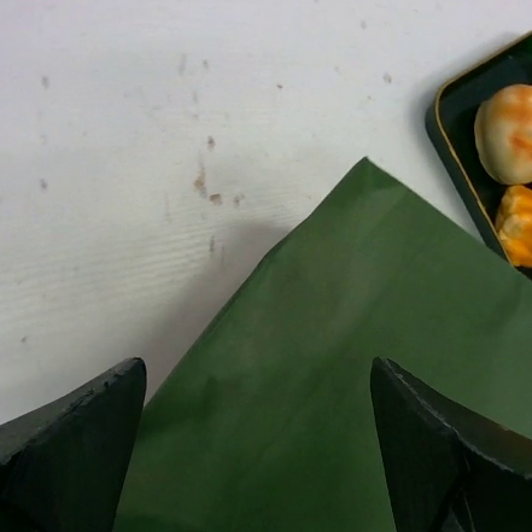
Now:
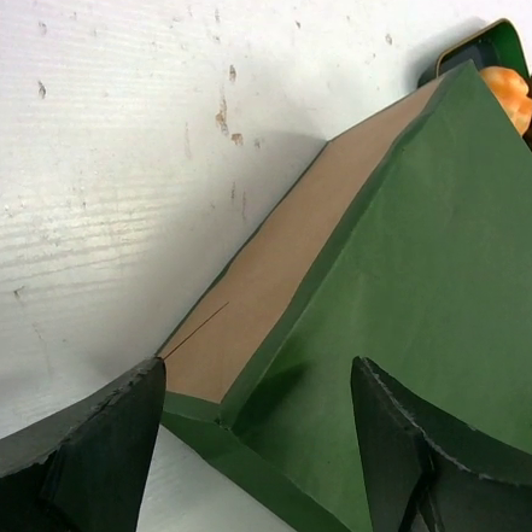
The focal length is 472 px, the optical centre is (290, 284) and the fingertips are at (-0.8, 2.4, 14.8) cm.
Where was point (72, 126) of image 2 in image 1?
[68, 209]
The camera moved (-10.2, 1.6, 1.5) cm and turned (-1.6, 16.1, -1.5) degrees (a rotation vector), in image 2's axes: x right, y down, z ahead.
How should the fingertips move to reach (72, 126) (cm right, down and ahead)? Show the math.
Match in image 1: (68, 209)
Lens distortion: small
With the camera's turn undone = (68, 209) rotated by (1.6, -16.1, 1.5) degrees = (-124, 170)
Parallax in x = -124 - 72 = -196 px
Pixels from centre = -124 - 290 = -414 px
Depth = (focal length * move right - pixels from centre * move ahead) / parallax = (472 * (-10.2) - (-414) * 1.5) / (-196) = (-4814.4 - (-621)) / (-196) = -4193.4 / (-196) = 21.4 cm
Right of the camera ≈ -10.0 cm
Down from the camera ≈ -7.3 cm
From the fingertips = (right, down, depth) - fingertips = (-10.0, -7.3, 21.4) - (-0.8, 2.4, 14.8) = (-9.2, -9.7, 6.6) cm
Between the fingers? no
